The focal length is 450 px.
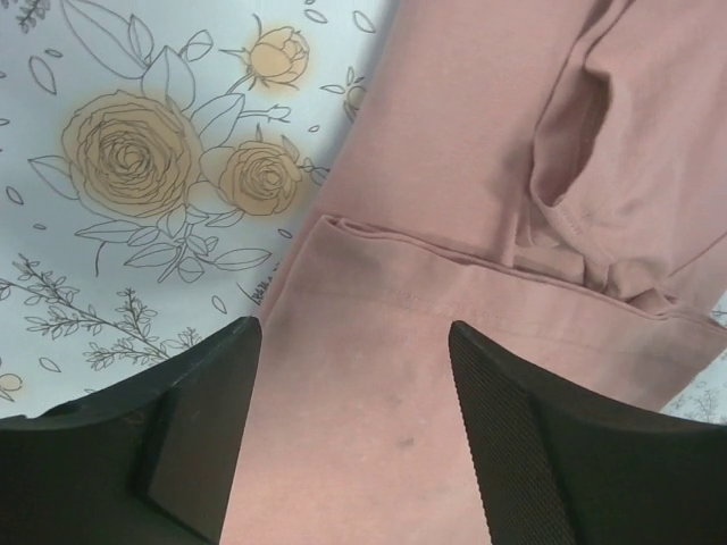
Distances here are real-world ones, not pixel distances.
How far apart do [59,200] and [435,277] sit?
0.135 metres

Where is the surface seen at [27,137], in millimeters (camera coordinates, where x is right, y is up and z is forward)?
(-96, 41, 129)

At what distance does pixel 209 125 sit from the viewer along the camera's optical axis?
144mm

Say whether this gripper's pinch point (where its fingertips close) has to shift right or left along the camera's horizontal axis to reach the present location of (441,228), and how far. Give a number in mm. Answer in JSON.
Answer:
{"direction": "right", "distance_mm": 38}

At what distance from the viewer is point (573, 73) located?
177 mm

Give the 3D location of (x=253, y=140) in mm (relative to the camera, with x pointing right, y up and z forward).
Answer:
(-34, 46, 150)

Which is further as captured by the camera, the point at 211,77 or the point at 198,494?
the point at 211,77

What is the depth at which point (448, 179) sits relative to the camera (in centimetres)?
18.0

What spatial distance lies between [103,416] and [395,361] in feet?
0.436

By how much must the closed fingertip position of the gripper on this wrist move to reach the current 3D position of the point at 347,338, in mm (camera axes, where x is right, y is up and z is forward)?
(-2, -7, 30)

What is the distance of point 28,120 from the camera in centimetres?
12.8

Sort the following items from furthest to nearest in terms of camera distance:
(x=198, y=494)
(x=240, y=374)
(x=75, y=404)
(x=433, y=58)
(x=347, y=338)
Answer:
(x=347, y=338) > (x=433, y=58) > (x=240, y=374) > (x=198, y=494) > (x=75, y=404)

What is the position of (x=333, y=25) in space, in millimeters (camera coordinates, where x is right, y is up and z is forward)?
(-7, 81, 143)

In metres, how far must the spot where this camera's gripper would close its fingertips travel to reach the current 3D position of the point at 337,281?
0.026

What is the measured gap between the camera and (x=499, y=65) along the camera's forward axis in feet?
0.547

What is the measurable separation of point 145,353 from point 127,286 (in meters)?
0.029

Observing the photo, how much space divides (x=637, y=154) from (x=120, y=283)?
223mm

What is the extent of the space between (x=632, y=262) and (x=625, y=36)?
9.4 cm

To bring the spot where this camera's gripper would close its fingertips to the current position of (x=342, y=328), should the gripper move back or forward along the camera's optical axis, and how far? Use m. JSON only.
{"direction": "forward", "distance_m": 0.028}

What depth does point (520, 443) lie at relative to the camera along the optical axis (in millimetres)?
88

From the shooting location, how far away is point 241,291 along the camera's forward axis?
17.0 cm

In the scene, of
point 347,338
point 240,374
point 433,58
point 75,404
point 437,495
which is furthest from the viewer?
point 437,495

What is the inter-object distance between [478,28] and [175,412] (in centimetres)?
15.8

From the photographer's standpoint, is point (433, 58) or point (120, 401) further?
point (433, 58)

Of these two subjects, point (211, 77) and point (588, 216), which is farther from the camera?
point (588, 216)

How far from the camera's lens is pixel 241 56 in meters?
0.138

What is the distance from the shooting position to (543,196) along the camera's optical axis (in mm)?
167
